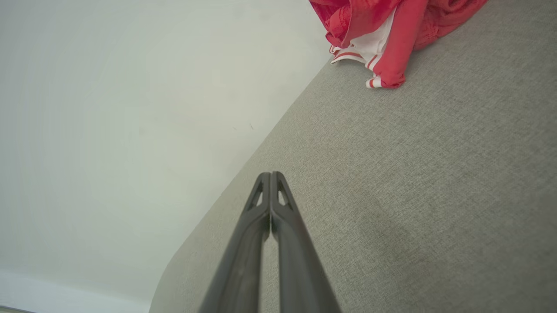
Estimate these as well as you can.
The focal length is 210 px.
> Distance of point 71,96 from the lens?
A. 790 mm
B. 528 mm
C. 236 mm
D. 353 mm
B.
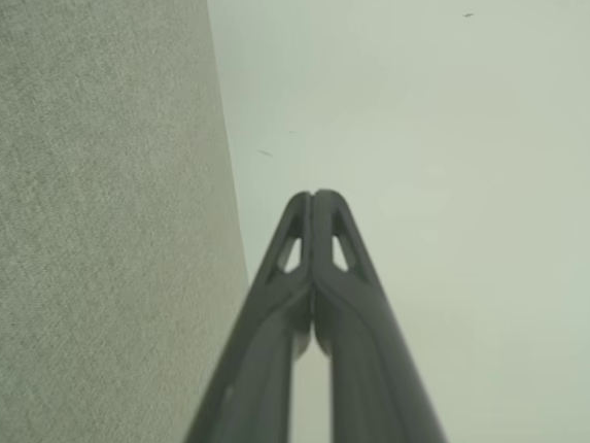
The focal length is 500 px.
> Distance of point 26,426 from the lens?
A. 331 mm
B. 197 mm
B.
